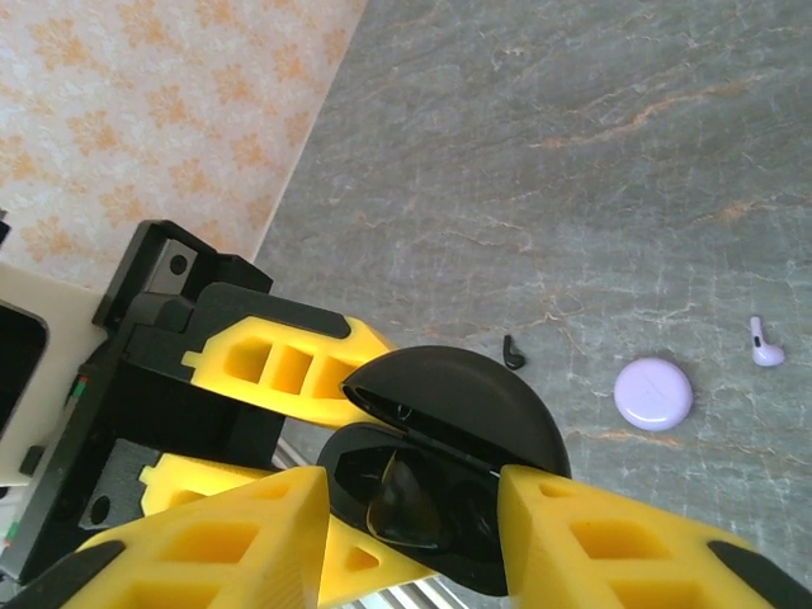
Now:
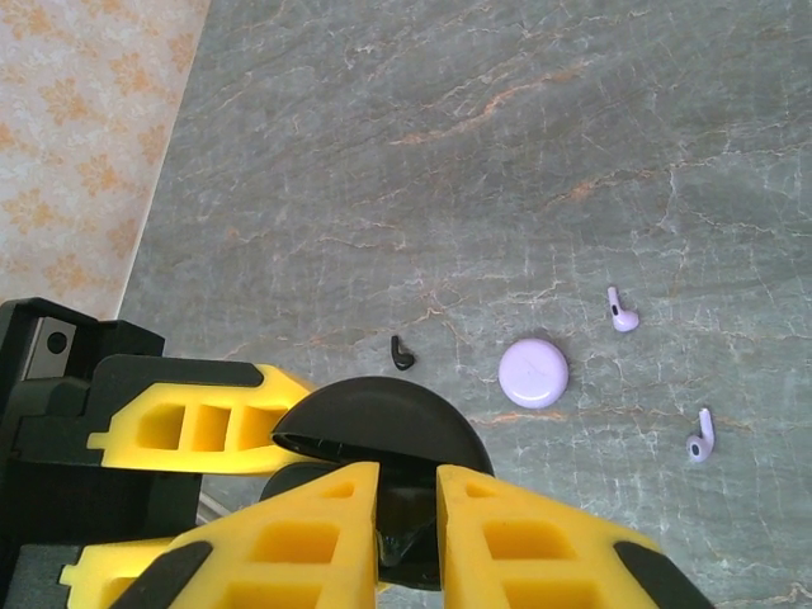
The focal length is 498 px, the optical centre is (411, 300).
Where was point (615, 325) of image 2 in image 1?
[755, 358]
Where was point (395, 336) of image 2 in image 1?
[508, 336]
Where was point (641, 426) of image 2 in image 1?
[771, 471]
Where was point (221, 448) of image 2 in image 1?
moved
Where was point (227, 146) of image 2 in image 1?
[366, 135]
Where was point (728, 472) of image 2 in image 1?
out of view
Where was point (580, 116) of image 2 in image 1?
[743, 133]
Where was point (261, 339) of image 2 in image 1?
[374, 320]
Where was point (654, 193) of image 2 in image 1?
out of view
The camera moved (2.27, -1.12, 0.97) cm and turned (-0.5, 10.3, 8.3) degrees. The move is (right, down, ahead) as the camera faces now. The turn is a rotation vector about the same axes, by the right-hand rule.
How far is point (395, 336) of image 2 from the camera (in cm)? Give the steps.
Match in image 1: (508, 336)
Lens distortion: small
Corrected for the turn = (508, 336) rotated by (0.5, -10.3, -8.3) degrees = (421, 323)
Disparity in x = 421 - 395 = 26 px
Pixels from centre = 421 - 411 = 10 px
Depth = (focal length × move right - pixels from centre × move ahead) / disparity = (498 × 2.27 - 10 × 0.97) / 26 = (1130.46 - 9.7) / 26 = 1120.76 / 26 = 43.1 cm
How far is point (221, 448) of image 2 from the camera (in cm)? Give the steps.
Match in image 1: it moved, so can't triangulate
Depth by eye ≈ 11.9 cm
